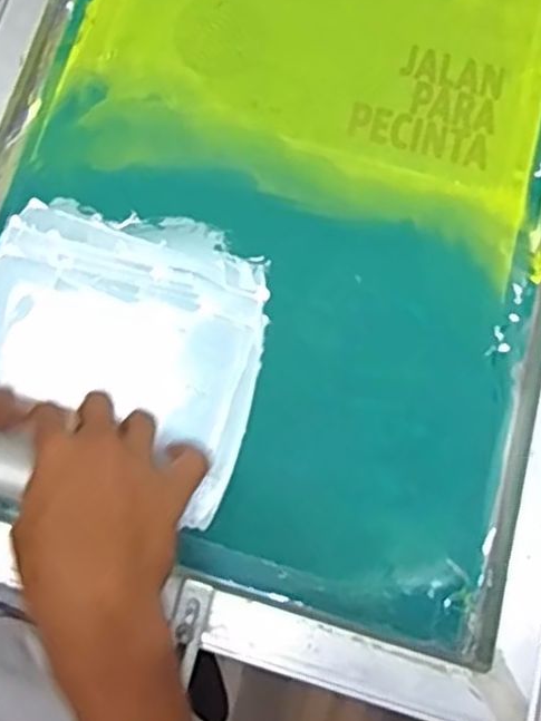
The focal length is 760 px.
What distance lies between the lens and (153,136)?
21.48 inches

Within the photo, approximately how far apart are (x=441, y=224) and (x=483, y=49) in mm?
149

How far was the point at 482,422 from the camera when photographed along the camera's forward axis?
53.9cm

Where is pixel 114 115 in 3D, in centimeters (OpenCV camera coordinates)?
(-11.7, -18.5, 54.4)

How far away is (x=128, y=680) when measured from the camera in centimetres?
31.8

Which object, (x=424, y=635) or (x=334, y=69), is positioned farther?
(x=334, y=69)

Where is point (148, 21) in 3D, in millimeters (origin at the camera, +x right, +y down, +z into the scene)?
(-94, -262, 557)

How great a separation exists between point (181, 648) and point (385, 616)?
0.133 meters

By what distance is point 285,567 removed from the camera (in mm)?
512

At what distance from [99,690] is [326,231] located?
13.41 inches

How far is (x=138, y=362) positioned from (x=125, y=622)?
229 millimetres

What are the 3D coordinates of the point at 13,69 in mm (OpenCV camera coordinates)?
(-184, -210, 511)

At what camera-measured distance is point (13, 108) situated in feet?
1.704

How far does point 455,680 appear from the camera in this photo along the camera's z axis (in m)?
0.492

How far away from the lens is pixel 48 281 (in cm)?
51.9

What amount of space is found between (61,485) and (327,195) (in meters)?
0.301

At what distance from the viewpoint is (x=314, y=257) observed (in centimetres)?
54.3

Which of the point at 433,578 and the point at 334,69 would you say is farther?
the point at 334,69

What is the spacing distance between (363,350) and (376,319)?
0.024 meters

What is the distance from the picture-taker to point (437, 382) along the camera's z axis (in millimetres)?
538
